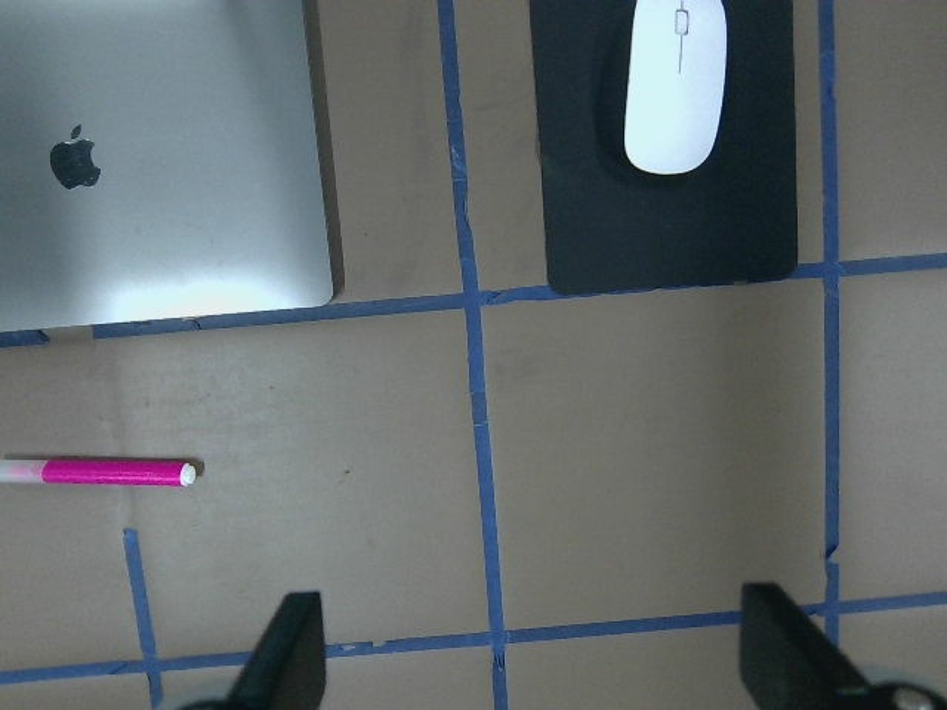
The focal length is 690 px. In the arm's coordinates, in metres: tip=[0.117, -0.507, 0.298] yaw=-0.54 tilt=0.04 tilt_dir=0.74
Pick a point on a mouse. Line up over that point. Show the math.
Mouse: pixel (678, 36)
Where the gripper would land: (491, 406)
Offset right in the picture ≈ 0.116 m
Offset up in the picture ≈ 0.226 m
Picture right, in the arm's axes = (cos(yaw), sin(yaw)) = (cos(-0.54), sin(-0.54)) = (0.858, -0.514)
Picture up, in the arm's axes = (-sin(yaw), cos(yaw)) = (0.514, 0.858)
Move = offset right * picture right + offset up * picture up = 0.116 * (0.858, -0.514) + 0.226 * (0.514, 0.858) = (0.216, 0.134) m
Goal = tip + move = (0.117, -0.507) + (0.216, 0.134) = (0.333, -0.373) m
Distance to move = sqrt(0.216^2 + 0.134^2) = 0.254 m
Lined up to begin with (within 0.02 m)? 0.254 >= 0.02, so no
